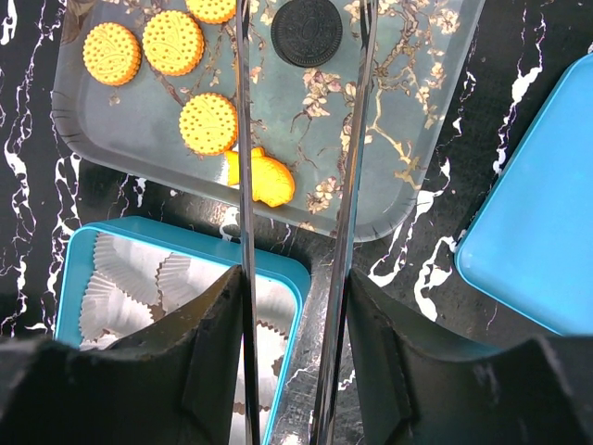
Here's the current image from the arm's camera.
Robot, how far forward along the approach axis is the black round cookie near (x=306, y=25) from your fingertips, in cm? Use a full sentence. Only counting the approach direction, the black round cookie near (x=306, y=25) is forward of the fingertip plane by 18.7 cm.
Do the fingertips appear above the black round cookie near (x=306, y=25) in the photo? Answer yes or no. No.
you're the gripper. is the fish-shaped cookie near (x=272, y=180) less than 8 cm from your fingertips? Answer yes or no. No
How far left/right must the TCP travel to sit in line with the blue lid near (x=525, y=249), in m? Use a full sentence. To be in line with the blue lid near (x=525, y=249), the fingertips should slide 0.175 m right.
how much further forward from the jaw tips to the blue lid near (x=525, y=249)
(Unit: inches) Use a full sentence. The approach-axis offset between the TCP and the blue lid near (x=525, y=249) is 3.2 in.
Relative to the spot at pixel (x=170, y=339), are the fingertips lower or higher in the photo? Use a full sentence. The fingertips are higher in the photo.
